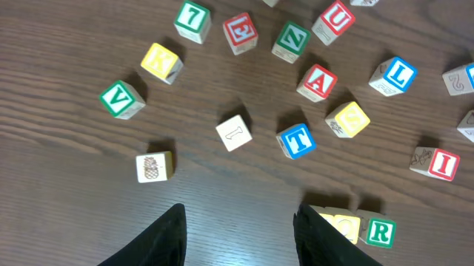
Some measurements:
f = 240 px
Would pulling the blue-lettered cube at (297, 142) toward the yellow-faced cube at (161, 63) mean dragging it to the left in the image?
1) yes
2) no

1) yes

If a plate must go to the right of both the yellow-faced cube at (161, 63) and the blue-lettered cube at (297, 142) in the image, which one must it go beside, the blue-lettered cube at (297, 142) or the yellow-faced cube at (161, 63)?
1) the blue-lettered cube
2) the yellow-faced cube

1) the blue-lettered cube

